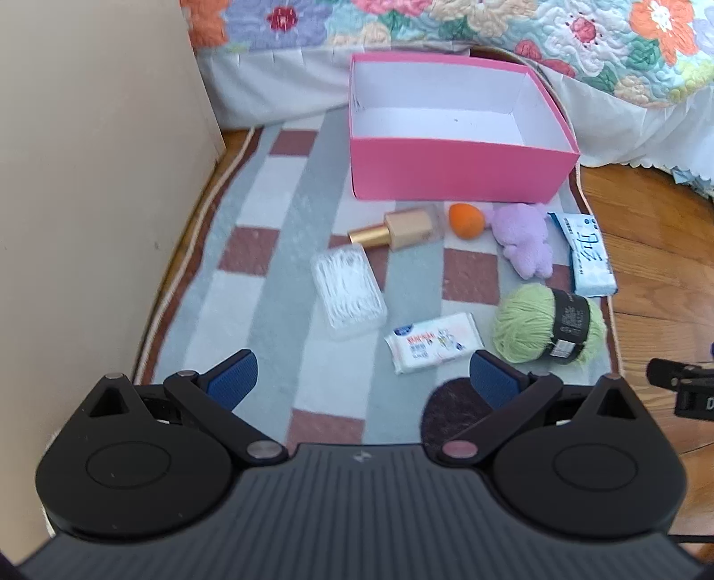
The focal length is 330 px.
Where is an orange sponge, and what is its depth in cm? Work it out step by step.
Pixel: (467, 220)
Endpoints: (467, 203), (467, 240)
Span in pixels = 240 − 203 = 37 px
True span ≈ 4.4 cm
Depth = focal length × true span ÷ span in pixels = 330 × 4.4 ÷ 37 = 39.2 cm
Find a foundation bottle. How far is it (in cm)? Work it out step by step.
Pixel: (396, 230)
Endpoints: (392, 212), (401, 247)
Span in pixels = √((401 − 392)² + (247 − 212)²) = 36 px
True span ≈ 4.3 cm
Depth = focal length × true span ÷ span in pixels = 330 × 4.3 ÷ 36 = 39.4 cm
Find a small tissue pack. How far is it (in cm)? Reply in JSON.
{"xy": [432, 341], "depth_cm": 31.4}
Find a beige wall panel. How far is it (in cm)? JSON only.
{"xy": [98, 178], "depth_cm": 24.1}
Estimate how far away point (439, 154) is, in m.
0.347
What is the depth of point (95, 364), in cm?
25.5
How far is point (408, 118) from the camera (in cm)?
50.1
